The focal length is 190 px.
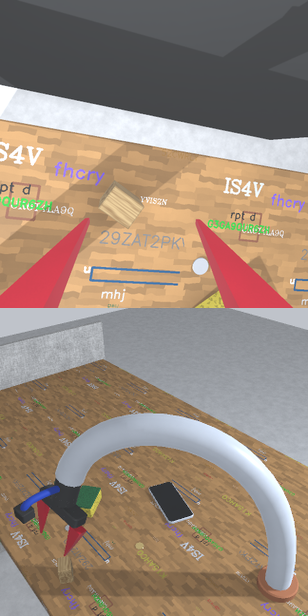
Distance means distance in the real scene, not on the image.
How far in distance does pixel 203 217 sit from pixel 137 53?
0.433 m

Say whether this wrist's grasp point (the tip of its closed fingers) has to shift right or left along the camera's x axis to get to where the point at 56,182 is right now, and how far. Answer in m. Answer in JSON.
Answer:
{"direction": "left", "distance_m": 0.113}

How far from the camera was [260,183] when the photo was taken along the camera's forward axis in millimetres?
298

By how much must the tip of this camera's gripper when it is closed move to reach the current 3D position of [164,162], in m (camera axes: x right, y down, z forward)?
(0.023, -0.038, 0.122)

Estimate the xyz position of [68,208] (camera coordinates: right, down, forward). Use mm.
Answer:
(-109, 69, 235)

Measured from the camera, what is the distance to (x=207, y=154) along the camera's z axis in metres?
1.288

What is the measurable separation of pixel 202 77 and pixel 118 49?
10.08 inches

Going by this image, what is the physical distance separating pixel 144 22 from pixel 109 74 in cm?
30.7

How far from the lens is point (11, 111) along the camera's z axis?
101.5cm

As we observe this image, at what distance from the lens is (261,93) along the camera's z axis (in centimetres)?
64.3

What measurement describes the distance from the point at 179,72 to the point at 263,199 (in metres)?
0.422

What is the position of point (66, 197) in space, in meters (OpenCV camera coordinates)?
(-0.111, 0.055, 0.234)

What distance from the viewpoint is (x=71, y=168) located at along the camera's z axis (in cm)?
23.5

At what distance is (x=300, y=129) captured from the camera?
39.35 inches

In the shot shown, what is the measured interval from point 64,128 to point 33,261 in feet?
3.196

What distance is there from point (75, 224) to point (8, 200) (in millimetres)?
85

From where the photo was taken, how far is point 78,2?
34.9 cm

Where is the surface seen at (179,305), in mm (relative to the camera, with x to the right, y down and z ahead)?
(35, 213, 271)

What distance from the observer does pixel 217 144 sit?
1305 mm

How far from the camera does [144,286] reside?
0.259 m
